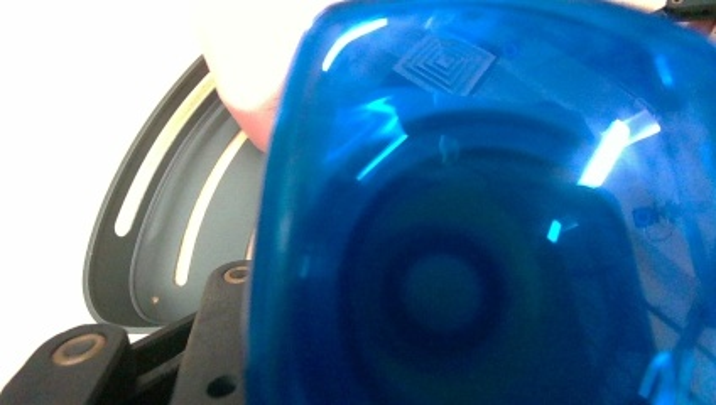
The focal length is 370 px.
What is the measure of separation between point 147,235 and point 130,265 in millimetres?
19

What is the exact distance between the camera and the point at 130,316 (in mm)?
194

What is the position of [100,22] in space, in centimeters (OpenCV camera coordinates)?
(-18.7, -13.1, 26.3)

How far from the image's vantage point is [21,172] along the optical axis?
0.769ft

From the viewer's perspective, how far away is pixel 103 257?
7.46 inches

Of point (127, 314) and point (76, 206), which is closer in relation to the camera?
point (127, 314)

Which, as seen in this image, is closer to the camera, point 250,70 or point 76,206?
point 250,70

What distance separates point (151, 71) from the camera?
0.829 feet

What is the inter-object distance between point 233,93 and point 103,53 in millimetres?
163

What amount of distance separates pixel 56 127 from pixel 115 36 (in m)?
0.08

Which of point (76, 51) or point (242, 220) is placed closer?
point (242, 220)

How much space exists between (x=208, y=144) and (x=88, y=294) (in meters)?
0.11

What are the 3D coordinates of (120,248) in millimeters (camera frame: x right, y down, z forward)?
(-132, 26, 203)

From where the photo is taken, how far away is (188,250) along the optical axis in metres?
0.22

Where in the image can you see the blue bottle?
(473,245)

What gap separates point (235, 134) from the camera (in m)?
0.24

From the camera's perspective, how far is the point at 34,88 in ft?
0.82

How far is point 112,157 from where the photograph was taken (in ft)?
0.78
